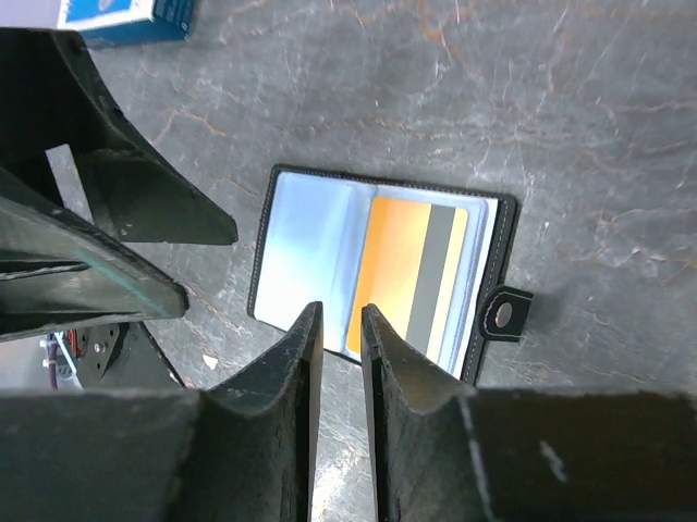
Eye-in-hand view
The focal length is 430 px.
The spot at pixel (317, 244) appears at a camera distance of 25 centimetres.
Measured from the camera, the farther of the spot at pixel (33, 24) and the spot at pixel (173, 139) is the spot at pixel (33, 24).
The distance from the camera to the spot at pixel (410, 328) comes out to 21 centimetres.
The distance between the lens and the spot at pixel (181, 87) is 35 centimetres.
The depth at the spot at pixel (391, 493) is 7 centimetres.
distance from the spot at pixel (391, 493) to the spot at pixel (317, 244) is roughly 19 centimetres
Taking depth into account, the spot at pixel (173, 139) and the spot at pixel (410, 328) are 27 centimetres apart.
